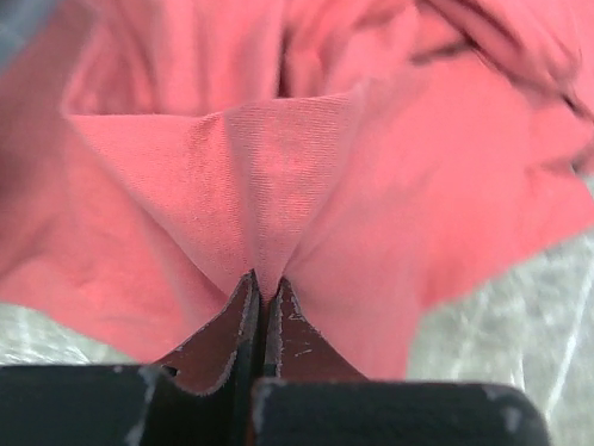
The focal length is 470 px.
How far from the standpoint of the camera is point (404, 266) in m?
0.242

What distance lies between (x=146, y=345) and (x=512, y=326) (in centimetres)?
22.7

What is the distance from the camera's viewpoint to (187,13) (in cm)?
23.0

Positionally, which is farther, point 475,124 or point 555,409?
point 555,409

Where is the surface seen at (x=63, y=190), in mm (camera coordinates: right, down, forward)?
(-111, -16, 220)

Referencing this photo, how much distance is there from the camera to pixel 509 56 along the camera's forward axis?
10.78 inches

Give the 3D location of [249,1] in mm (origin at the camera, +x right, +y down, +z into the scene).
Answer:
(-24, -114, 242)

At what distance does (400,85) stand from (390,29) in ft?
0.106

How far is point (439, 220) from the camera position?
0.260 m

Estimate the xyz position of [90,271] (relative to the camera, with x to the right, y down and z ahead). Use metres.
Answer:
(-0.098, 0.023, 0.218)

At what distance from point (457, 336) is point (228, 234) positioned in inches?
7.46

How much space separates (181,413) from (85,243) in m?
0.198

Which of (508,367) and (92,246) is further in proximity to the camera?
(508,367)

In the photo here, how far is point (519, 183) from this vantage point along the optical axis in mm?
282

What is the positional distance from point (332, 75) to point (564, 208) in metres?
0.170

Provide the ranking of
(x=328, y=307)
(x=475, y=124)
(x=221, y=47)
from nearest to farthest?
(x=328, y=307) → (x=221, y=47) → (x=475, y=124)

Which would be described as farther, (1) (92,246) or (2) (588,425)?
(2) (588,425)

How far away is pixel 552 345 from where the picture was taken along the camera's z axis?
12.25 inches

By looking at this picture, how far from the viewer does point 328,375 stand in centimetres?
7.6

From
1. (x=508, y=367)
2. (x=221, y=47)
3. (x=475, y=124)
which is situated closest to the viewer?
(x=221, y=47)

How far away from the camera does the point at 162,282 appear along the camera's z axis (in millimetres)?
218

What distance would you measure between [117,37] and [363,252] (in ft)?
0.525

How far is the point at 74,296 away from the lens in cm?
21.7
